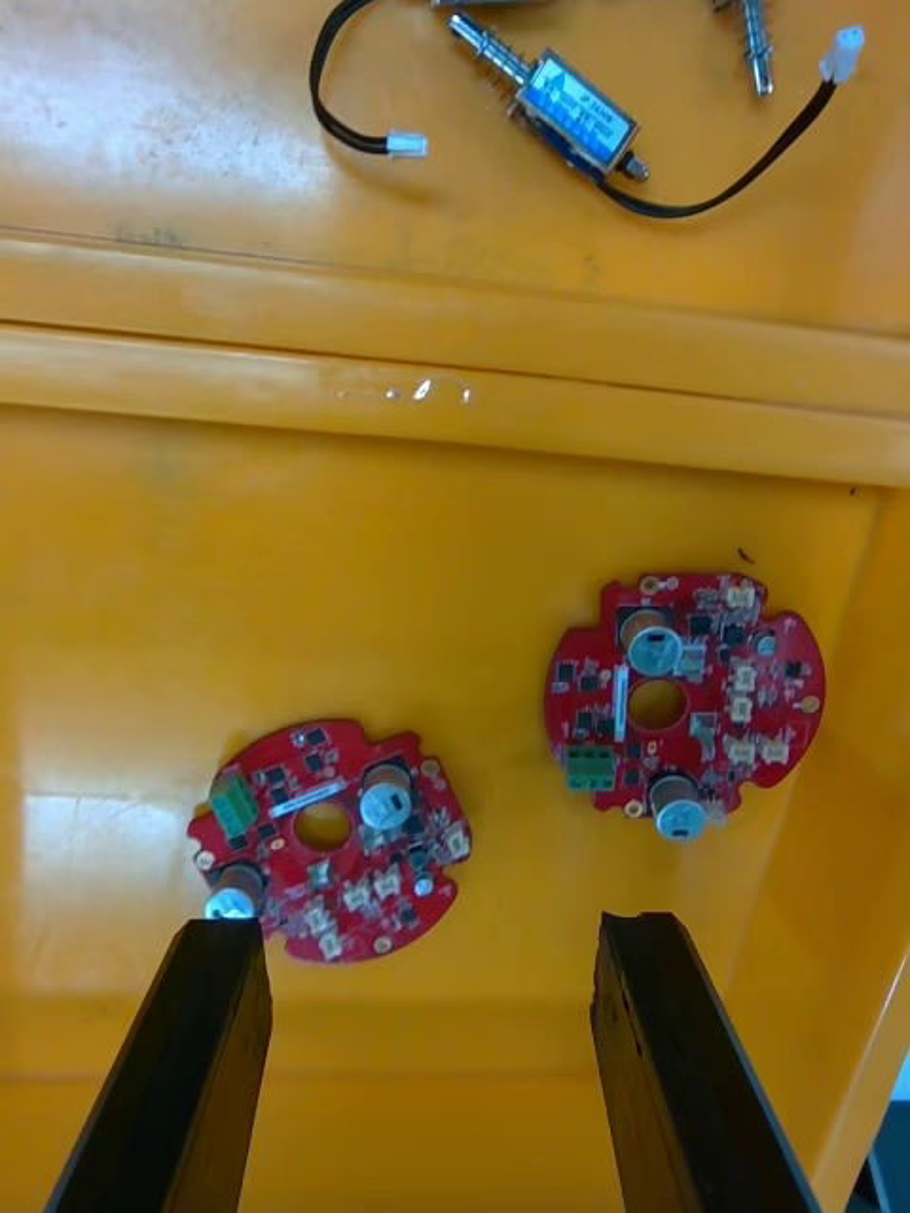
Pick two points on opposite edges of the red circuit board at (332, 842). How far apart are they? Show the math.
Physical span ≈ 7.8 cm
Edge pixels: (262, 903), (430, 759)
Span in the image = √((430 - 262)² + (903 - 759)²) = 221 px
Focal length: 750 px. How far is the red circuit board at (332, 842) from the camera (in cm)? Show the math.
Depth = focal length · physical span / span in the image = 750 · 7.8 / 221 = 26.5 cm
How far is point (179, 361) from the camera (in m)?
0.146
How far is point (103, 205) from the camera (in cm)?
19.1
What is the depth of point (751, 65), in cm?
18.9
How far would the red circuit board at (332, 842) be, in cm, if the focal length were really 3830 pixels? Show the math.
Depth = focal length · physical span / span in the image = 3830 · 7.8 / 221 = 135.2 cm
